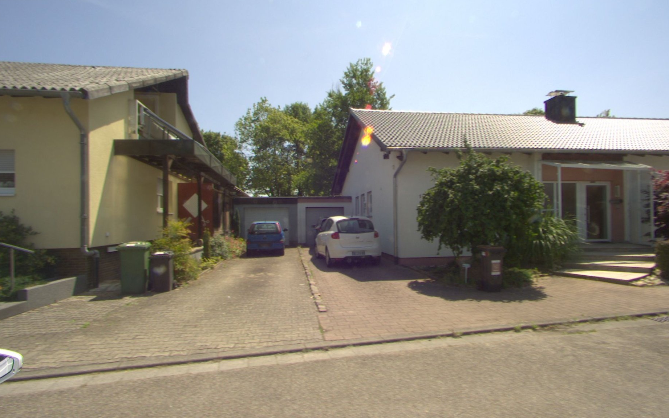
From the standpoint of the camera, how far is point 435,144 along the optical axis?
11.2 meters

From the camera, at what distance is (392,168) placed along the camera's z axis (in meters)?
12.3

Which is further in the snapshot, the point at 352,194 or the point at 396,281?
the point at 352,194

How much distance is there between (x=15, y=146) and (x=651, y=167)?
55.1ft

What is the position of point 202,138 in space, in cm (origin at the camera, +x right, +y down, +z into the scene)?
(-630, -325, 1718)

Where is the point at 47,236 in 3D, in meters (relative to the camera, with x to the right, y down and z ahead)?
(-6.31, 0.59, 7.91)

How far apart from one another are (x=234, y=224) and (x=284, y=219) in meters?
2.78

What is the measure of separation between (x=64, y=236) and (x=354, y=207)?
13914mm

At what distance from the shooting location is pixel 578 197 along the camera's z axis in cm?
1245

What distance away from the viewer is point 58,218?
26.1 ft

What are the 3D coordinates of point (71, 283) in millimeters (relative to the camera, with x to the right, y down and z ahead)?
(-5486, 1503, 7468)

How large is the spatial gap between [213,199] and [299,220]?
6.35m

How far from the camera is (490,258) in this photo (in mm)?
7144

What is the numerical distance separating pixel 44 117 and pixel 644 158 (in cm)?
1809

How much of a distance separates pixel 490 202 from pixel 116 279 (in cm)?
911

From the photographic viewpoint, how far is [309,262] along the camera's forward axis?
1269 cm

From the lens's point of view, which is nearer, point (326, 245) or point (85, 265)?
point (85, 265)

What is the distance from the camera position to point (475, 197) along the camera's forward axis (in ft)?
25.5

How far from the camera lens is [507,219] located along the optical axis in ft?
24.4

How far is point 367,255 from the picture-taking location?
10.8 m

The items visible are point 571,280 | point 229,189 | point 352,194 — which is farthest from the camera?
point 352,194

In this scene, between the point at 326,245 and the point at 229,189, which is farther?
the point at 229,189

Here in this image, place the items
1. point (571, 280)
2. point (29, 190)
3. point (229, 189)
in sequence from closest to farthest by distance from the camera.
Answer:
1. point (29, 190)
2. point (571, 280)
3. point (229, 189)
